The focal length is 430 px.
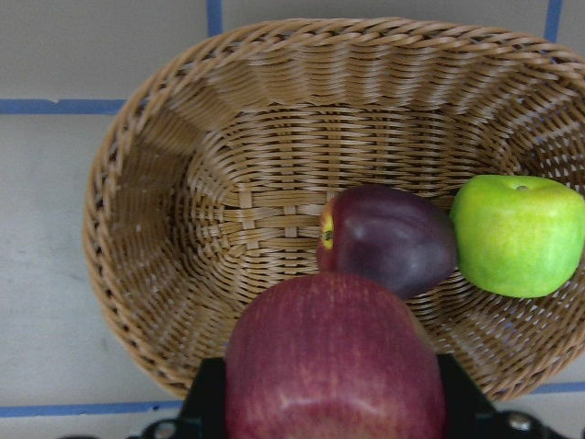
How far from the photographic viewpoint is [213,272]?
32.1cm

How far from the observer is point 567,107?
27.1cm

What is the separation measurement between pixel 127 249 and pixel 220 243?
2.83 inches

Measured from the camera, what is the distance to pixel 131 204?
0.26 meters

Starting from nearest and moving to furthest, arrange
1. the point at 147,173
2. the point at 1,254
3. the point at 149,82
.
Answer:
1. the point at 149,82
2. the point at 147,173
3. the point at 1,254

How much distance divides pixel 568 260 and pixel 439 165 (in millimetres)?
106

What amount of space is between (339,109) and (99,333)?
24.9cm

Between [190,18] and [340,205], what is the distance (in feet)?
0.51

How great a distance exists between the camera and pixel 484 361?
30.9cm

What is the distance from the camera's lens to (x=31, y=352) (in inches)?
13.05

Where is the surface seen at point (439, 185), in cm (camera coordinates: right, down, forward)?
(10.9, -2.5, 31.7)

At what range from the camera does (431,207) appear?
0.27 metres

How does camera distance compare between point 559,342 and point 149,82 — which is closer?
point 149,82

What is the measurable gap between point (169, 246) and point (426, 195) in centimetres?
19.1

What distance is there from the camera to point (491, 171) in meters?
0.32

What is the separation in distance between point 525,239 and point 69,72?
30.7cm

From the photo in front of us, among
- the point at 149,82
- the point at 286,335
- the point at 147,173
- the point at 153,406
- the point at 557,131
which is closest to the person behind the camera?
the point at 286,335

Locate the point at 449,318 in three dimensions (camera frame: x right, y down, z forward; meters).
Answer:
(0.126, 0.080, 0.344)

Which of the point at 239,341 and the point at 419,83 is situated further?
the point at 419,83

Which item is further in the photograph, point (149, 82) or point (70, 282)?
point (70, 282)

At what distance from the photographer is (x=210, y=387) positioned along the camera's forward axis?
130 mm

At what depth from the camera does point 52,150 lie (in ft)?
0.97

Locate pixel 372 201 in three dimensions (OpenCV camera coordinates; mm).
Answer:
(48, -11, 257)
